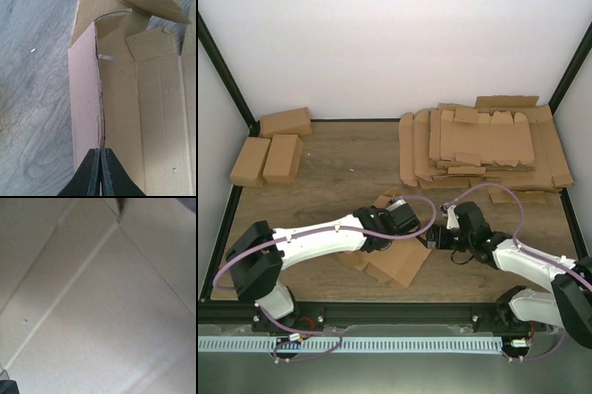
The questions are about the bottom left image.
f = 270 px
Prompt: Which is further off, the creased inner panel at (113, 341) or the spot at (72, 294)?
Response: The spot at (72, 294) is deeper.

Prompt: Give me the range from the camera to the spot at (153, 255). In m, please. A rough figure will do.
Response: 0.16 m.

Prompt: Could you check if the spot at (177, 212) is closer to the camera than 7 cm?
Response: no

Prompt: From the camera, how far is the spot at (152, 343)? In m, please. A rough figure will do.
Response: Close to 0.15 m.

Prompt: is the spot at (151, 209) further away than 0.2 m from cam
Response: no

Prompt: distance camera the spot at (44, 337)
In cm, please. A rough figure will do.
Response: 22 cm or so.

